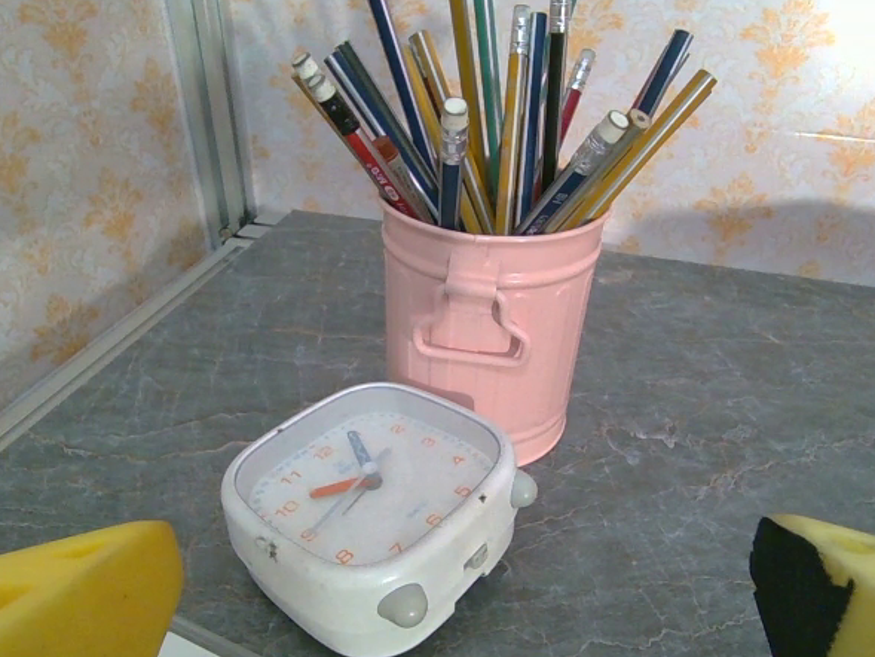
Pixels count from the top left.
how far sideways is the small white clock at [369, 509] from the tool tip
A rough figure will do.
Roughly 3 cm to the left.
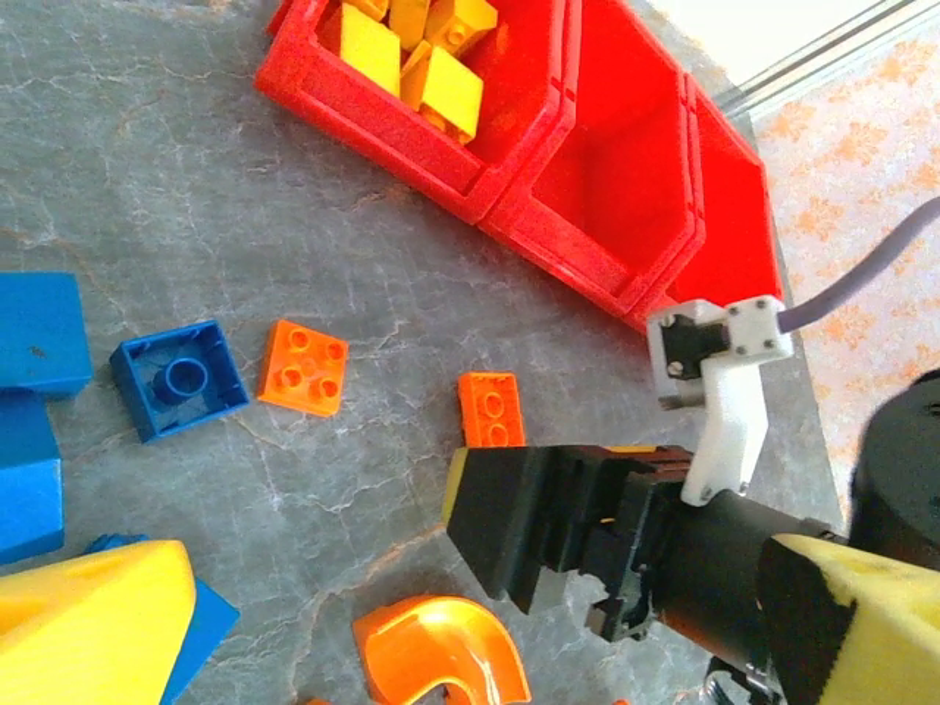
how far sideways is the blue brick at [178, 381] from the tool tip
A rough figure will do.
Roughly 10 cm to the left.
